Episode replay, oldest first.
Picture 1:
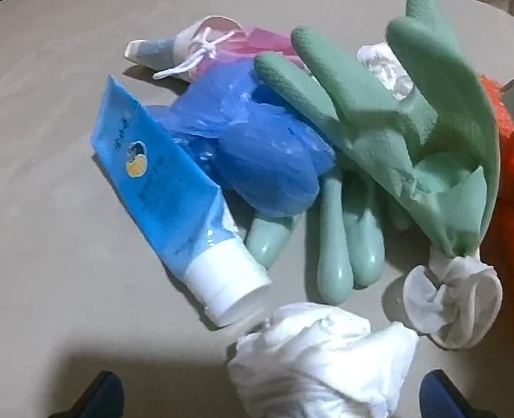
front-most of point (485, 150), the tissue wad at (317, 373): tissue wad at (317, 373)
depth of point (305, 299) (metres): 0.149
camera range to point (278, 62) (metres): 0.152
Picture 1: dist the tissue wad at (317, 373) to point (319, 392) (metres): 0.006
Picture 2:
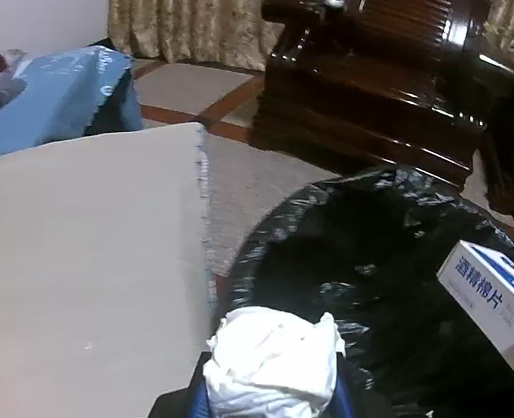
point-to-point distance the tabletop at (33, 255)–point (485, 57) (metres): 1.164
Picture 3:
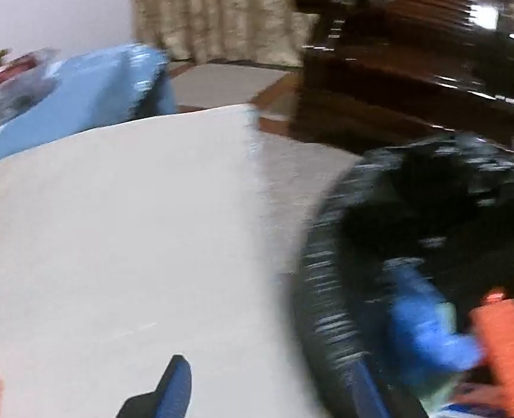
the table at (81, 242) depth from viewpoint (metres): 0.315
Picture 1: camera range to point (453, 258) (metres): 0.131
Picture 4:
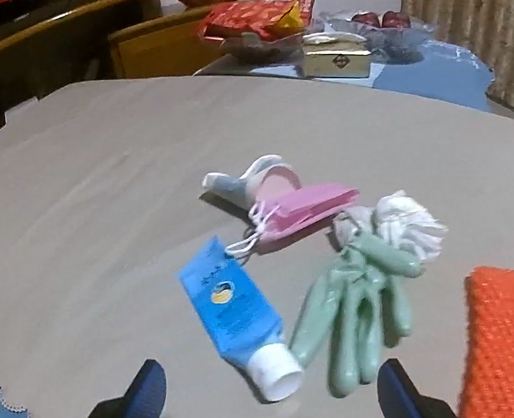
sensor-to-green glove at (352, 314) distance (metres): 0.218
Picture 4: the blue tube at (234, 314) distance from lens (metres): 0.237
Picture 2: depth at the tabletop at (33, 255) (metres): 0.325
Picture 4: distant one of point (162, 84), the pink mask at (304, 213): point (162, 84)
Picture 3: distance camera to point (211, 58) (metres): 2.262
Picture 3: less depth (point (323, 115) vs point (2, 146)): point (2, 146)
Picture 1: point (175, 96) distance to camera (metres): 0.241
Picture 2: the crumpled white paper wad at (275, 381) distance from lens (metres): 0.097
